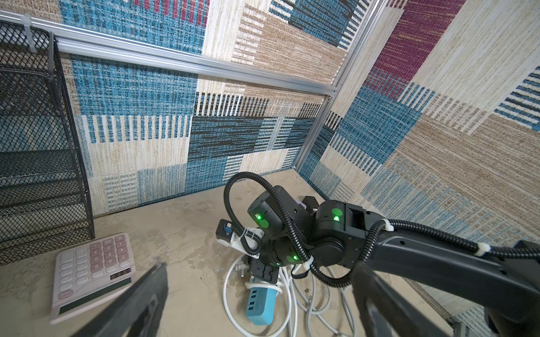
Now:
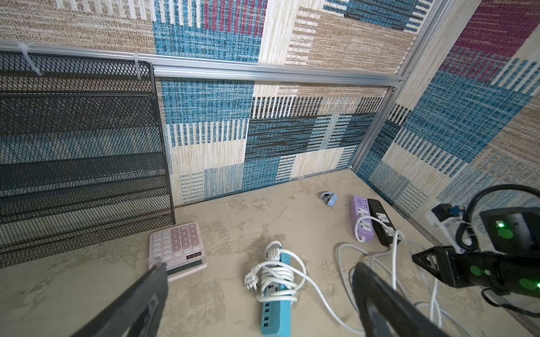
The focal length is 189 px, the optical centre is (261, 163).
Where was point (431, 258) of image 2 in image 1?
hidden
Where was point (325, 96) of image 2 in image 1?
[271, 98]
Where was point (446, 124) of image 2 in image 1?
[367, 131]
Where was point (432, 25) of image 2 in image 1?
[358, 46]
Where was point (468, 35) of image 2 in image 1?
[383, 59]
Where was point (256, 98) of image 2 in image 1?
[200, 93]
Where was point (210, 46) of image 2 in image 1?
[142, 27]
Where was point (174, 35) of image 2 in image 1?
[91, 4]
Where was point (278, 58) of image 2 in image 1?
[224, 54]
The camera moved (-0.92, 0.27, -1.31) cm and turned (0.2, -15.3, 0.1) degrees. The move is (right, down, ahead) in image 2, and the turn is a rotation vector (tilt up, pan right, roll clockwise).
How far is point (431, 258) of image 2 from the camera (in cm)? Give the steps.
In image 1: hidden, so can't triangulate
Depth ≈ 43.4 cm
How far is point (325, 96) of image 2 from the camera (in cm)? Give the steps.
In image 1: (271, 98)
Lens distortion: small
Corrected for the turn = (271, 98) rotated by (-0.2, 15.3, -0.1) degrees = (323, 95)
Disparity in x = 323 - 325 = -2 px, too small to triangulate
Depth ≈ 59.3 cm
